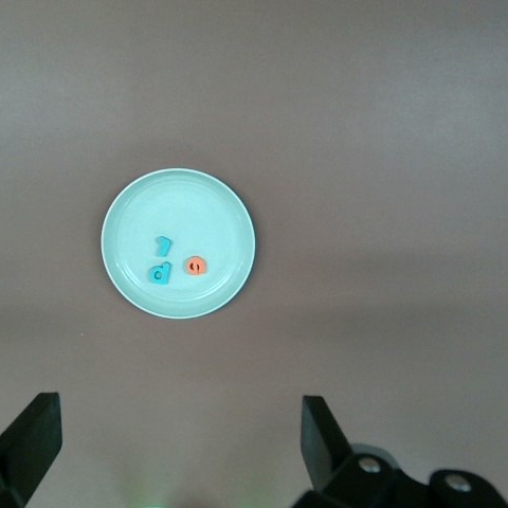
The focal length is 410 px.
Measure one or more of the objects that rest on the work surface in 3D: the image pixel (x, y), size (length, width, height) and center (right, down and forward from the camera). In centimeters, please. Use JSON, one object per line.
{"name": "light turquoise plate", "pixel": [177, 242], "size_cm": [19.5, 19.3, 1.9], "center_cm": [-10.0, -1.2, 53.7]}

